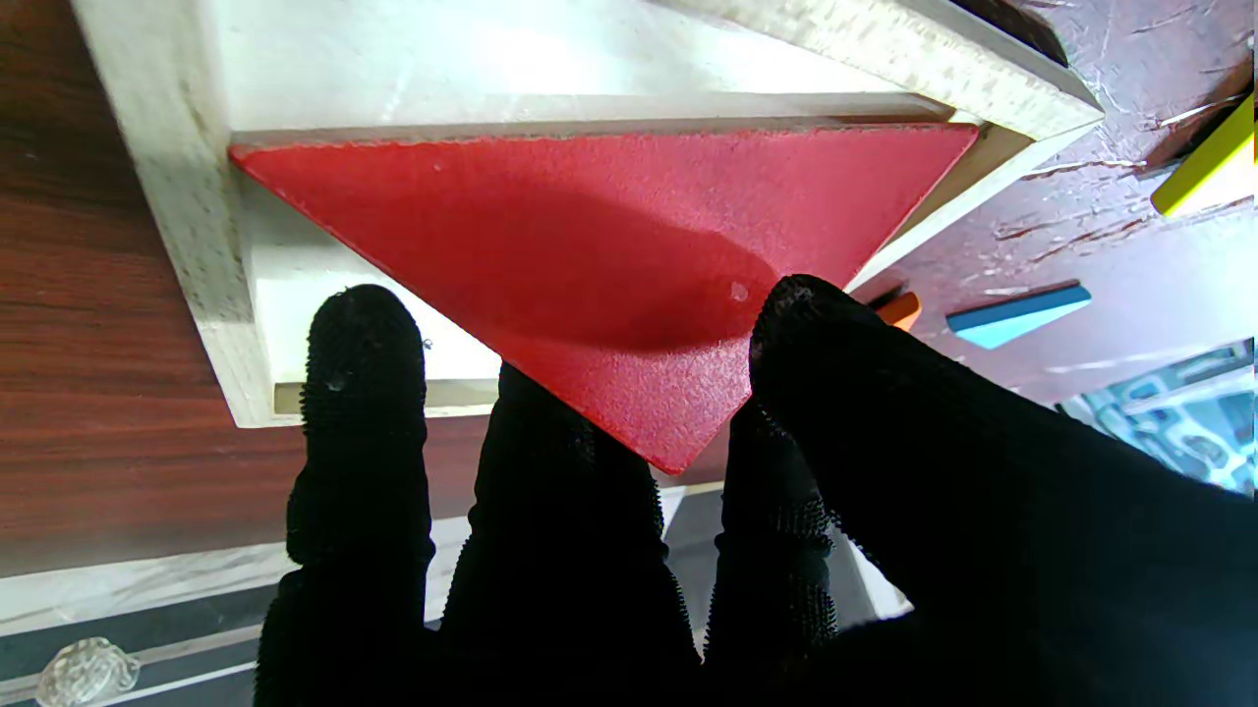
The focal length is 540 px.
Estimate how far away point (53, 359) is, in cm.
12.5
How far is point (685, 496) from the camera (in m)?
0.649
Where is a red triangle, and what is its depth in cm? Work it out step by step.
Pixel: (600, 246)
Opposite edges: (603, 136), (612, 434)
Size in the image = sqrt((612 - 603)^2 + (434 - 136)^2) = 298 px
Physical size: about 5.8 cm
Depth = focal length * physical size / size in the image = 540 * 5.8 / 298 = 10.5 cm
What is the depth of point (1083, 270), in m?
0.229
